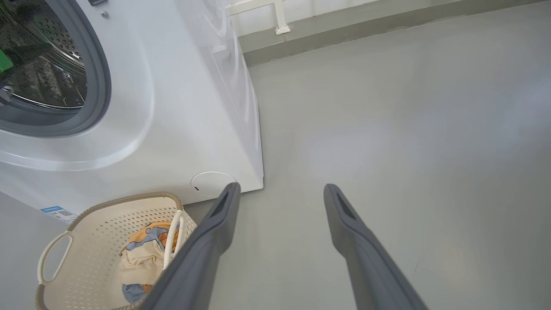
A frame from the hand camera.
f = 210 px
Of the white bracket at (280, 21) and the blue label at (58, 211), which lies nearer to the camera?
It looks like the blue label is nearer.

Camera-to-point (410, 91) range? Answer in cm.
Somewhere near 67.0 cm.

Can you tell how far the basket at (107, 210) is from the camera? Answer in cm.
Close to 47.0 cm.

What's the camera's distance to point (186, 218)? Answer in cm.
Maybe 41.0 cm.

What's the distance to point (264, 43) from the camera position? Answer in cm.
Maybe 100.3 cm.

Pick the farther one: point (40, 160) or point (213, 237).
Point (40, 160) is deeper.

